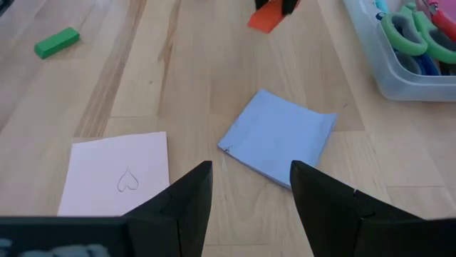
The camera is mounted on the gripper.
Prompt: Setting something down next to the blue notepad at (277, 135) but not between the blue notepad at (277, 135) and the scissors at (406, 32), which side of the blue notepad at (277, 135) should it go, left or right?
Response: left

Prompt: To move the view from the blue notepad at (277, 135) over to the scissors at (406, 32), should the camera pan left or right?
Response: right

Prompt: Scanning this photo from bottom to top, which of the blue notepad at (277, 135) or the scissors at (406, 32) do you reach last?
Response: the scissors

